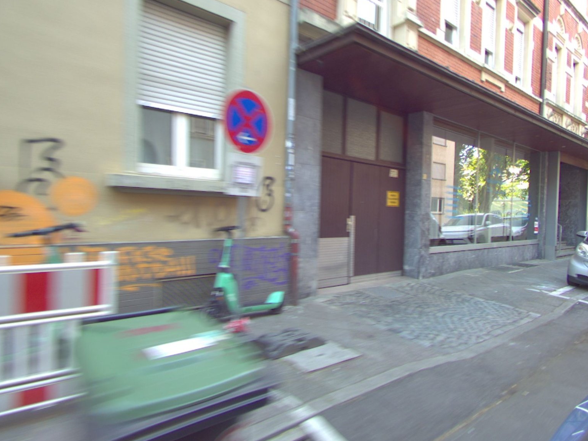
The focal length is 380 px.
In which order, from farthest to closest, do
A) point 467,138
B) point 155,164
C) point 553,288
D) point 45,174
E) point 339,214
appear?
point 467,138 > point 553,288 > point 339,214 > point 155,164 > point 45,174

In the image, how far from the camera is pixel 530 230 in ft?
42.2

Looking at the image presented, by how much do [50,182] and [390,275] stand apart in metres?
6.30

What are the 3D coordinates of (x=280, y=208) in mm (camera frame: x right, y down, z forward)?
(-196, -174, 5603)

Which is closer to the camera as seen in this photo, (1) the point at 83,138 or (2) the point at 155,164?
(1) the point at 83,138

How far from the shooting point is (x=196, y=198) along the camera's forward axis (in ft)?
15.4

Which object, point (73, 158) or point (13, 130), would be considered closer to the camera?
point (13, 130)

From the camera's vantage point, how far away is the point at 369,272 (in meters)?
7.53

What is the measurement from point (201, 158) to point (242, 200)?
0.88 metres

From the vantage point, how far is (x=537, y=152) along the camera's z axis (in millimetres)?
12721

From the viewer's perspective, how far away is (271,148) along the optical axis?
17.9 feet

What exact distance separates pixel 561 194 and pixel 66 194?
17.1 metres

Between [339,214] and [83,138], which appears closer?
[83,138]

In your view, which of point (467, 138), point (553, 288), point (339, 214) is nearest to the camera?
point (339, 214)

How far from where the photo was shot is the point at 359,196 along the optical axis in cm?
719

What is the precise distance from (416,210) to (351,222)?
1820 millimetres

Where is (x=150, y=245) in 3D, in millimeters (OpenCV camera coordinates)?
(-1615, 266, 4228)

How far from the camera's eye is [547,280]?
8379 millimetres

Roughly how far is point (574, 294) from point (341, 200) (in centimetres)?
462

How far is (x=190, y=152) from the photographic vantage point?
5252mm

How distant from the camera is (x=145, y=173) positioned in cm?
421

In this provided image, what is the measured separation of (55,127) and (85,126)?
279mm

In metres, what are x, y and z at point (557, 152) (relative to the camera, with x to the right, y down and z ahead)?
(8.37, -2.09, 12.35)
